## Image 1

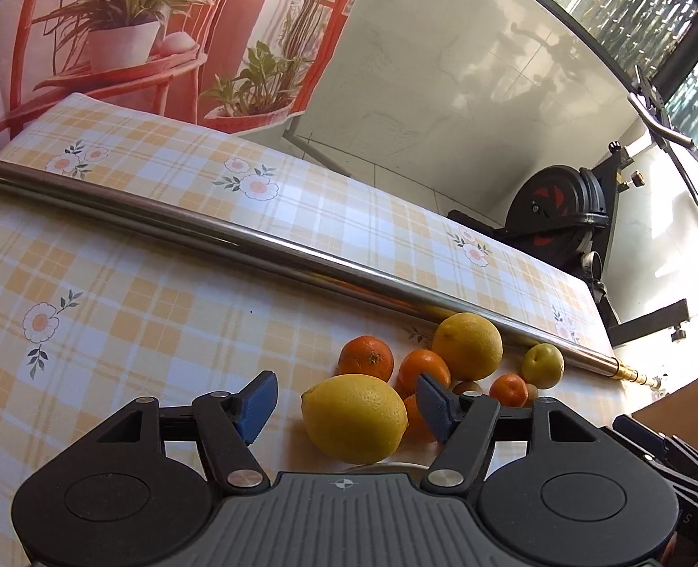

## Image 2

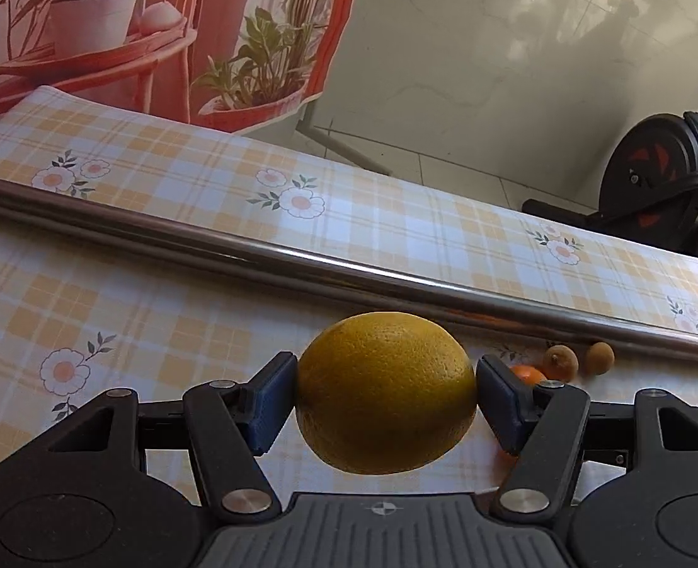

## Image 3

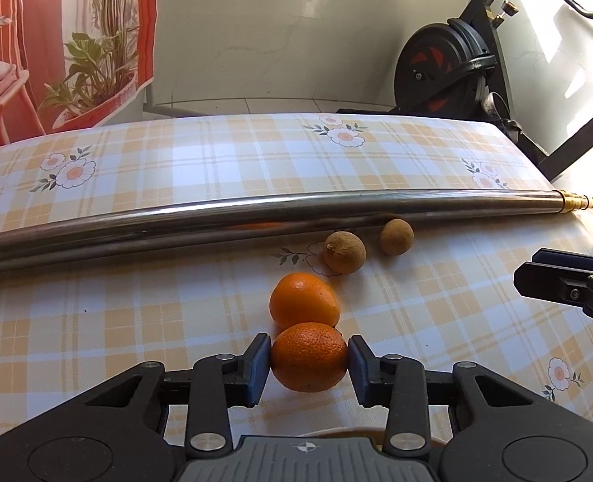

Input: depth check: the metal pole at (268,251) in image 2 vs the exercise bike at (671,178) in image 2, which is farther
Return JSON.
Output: {"value": "exercise bike"}
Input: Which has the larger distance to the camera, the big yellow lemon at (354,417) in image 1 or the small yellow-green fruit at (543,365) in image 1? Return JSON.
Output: {"value": "small yellow-green fruit"}
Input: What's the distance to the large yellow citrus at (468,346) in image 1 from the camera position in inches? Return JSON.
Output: {"value_in": 9.6}
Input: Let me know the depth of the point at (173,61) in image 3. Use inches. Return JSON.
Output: {"value_in": 41.3}
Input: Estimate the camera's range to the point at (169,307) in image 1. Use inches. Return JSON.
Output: {"value_in": 8.3}
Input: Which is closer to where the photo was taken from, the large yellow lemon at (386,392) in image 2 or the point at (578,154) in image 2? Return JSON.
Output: {"value": "large yellow lemon at (386,392) in image 2"}
